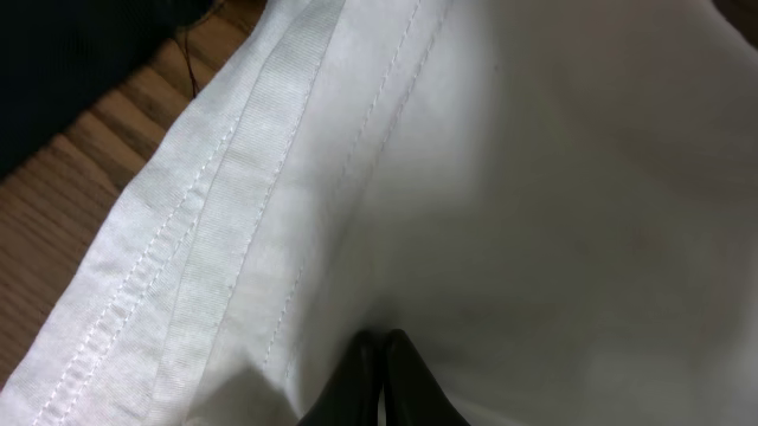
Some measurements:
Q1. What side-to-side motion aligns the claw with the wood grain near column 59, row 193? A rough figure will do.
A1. left 8 cm

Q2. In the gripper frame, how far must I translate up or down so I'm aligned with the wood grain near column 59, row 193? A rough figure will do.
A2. up 3 cm

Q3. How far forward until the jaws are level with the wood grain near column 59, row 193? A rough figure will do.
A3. approx. 2 cm

